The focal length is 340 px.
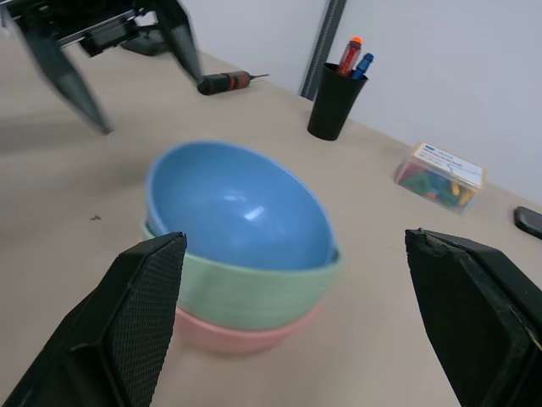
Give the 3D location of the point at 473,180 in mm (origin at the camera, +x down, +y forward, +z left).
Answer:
(-35, 503, -316)

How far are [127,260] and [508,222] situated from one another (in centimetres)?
63.9

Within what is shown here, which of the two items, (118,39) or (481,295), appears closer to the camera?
(481,295)

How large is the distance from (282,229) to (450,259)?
21.4cm

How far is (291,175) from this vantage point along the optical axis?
0.290 metres

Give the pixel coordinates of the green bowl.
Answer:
(245, 286)

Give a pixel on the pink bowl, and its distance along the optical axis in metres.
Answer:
(229, 332), 0.195 metres

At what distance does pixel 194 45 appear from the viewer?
235 millimetres

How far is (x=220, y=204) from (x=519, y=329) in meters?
0.244

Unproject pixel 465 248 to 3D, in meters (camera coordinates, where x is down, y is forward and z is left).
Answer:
(0.010, 0.075, -0.045)

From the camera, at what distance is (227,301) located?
18.1 centimetres

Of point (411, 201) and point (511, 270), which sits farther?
point (411, 201)

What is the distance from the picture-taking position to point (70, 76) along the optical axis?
0.610ft

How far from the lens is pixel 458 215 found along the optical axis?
20.24 inches

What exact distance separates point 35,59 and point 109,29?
0.054 metres

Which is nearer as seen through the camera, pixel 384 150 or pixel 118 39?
pixel 118 39

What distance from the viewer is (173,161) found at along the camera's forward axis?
0.783 feet

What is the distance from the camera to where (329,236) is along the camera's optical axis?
0.826ft

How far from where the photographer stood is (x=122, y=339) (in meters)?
0.061
